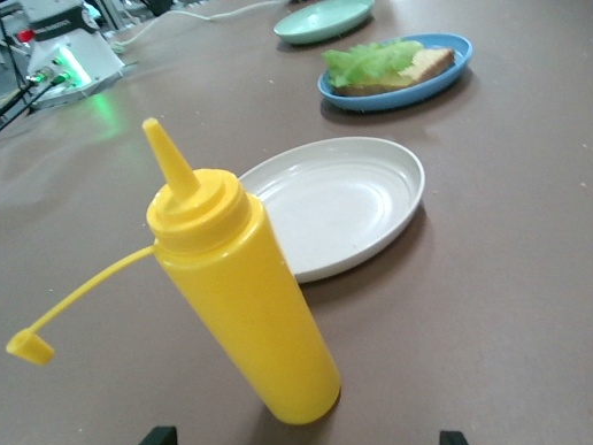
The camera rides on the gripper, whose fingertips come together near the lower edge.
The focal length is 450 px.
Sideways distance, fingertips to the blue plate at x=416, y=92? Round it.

Roughly 10 centimeters to the right.

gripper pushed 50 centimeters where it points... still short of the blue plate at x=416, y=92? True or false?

false

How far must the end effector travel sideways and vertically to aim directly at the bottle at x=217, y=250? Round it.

Move 3 centimeters to the left and 7 centimeters up.

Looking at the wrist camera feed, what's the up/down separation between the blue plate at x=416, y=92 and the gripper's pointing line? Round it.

It's 23 centimeters up.

